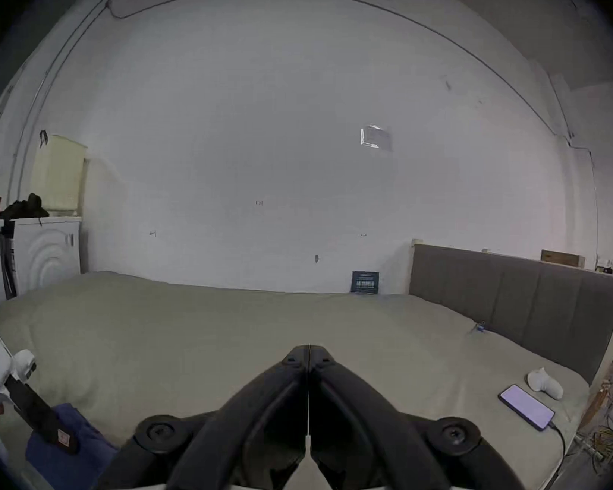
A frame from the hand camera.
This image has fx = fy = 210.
1. Distance of the point at <411, 287> from camera < 200 centimeters?
yep
2. What distance is the point at <423, 347> from the camera at?
~52.0 centimeters
3. what is the distance from camera to the point at <407, 77> minus the distance to the point at <194, 337>
~67.1 centimeters
4. Guess how far the point at <404, 274> is from the lens.
~125.4 centimeters
5. From the camera, how far is the point at <335, 173>?
~115.8 centimeters
6. How far is the point at <304, 71> from where the picture was taken?
~108.0 centimeters
